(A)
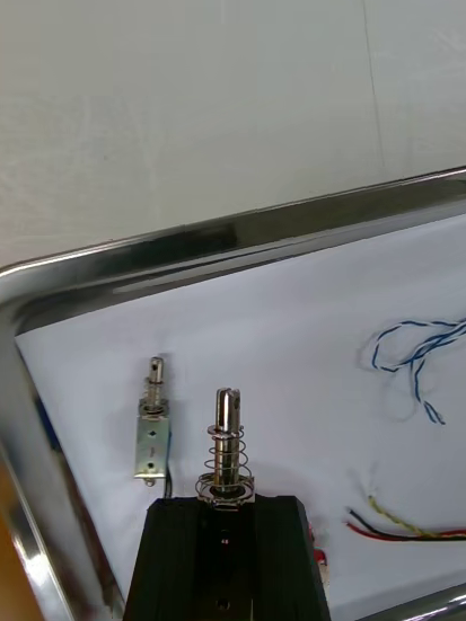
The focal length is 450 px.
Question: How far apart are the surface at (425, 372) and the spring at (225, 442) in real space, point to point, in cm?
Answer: around 14.2 centimetres

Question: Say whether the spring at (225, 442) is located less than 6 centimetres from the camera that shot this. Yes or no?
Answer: no

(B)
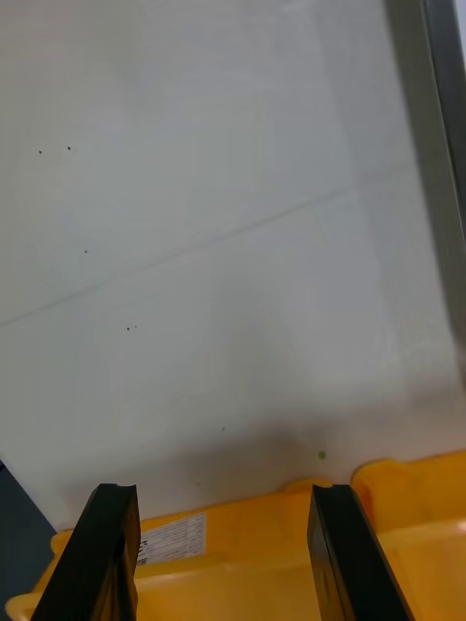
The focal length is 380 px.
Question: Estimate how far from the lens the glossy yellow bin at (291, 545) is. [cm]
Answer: around 27.0 centimetres

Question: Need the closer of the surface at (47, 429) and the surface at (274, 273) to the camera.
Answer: the surface at (274, 273)

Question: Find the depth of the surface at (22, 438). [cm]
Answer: around 33.7 centimetres

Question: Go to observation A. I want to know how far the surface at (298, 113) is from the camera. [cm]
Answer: around 17.4 centimetres

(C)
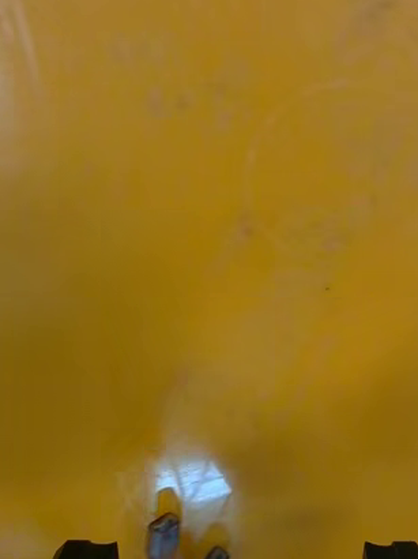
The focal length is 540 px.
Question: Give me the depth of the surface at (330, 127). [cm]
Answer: around 9.0 centimetres

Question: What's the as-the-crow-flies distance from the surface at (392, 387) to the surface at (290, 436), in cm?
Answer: around 2.4 centimetres

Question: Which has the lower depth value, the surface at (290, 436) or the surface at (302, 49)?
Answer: the surface at (302, 49)

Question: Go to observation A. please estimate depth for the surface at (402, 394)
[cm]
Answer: around 21.4 centimetres

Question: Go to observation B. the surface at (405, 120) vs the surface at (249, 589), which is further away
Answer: the surface at (249, 589)

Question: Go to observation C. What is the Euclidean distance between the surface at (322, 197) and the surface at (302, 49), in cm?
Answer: around 2.4 centimetres

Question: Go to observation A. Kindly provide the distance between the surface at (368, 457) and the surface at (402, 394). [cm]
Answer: around 3.6 centimetres

